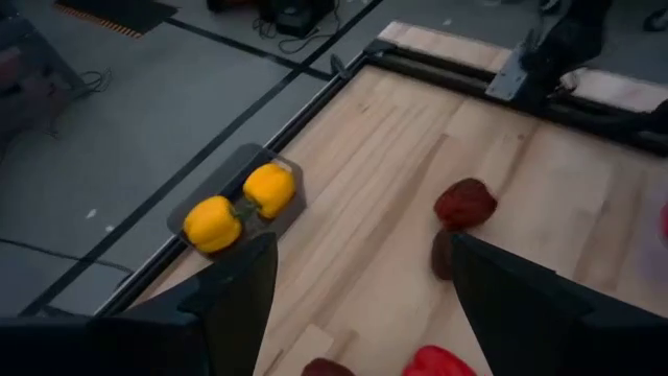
Is the point at (470, 333) nearer to the camera than the point at (86, 25), or the other way round? -> The point at (470, 333).
The point at (103, 88) is how far from the camera? Use m. Round it. -> 2.4m.
The point at (86, 25) is how far from the point at (470, 333)? Use m. Round it. -> 3.8m.
Is the point at (569, 92) more than 1m from where the picture was taken? -> No.
Which is farther away in this picture, the point at (558, 265) or the point at (464, 18)? -> The point at (464, 18).
Tell me the distance from the camera to the point at (133, 162). Use m. Round it. -> 1.9m.
